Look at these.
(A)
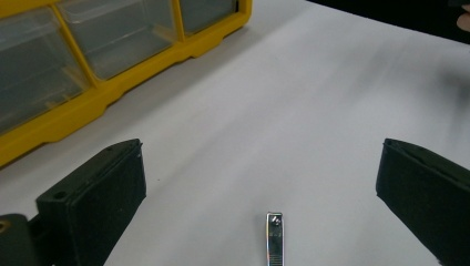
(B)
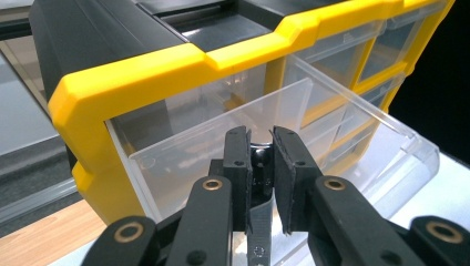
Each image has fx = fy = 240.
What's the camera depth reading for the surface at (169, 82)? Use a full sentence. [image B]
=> The surface at (169, 82) appears at a camera distance of 11.3cm.
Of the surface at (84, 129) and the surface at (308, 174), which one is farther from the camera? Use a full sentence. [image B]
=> For the surface at (308, 174) versus the surface at (84, 129), the deeper object is the surface at (84, 129).
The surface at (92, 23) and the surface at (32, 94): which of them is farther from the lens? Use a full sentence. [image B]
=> From the camera's viewpoint, the farther of the surface at (92, 23) and the surface at (32, 94) is the surface at (32, 94).
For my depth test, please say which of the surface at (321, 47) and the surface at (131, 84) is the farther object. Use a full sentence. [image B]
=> Between the surface at (131, 84) and the surface at (321, 47), the one that lies farther from the camera is the surface at (321, 47).
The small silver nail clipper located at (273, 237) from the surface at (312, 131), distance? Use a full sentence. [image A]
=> The estimated distance from the surface at (312, 131) to the small silver nail clipper located at (273, 237) is 11.7cm.
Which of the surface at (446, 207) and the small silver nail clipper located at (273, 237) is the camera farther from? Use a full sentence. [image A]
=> Looking at the surface at (446, 207) and the small silver nail clipper located at (273, 237), the one further back is the small silver nail clipper located at (273, 237).
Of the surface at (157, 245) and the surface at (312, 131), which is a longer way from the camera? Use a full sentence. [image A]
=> Of the surface at (157, 245) and the surface at (312, 131), the one sitting further away is the surface at (312, 131).
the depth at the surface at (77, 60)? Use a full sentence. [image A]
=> The camera sees the surface at (77, 60) at a depth of 22.0cm.
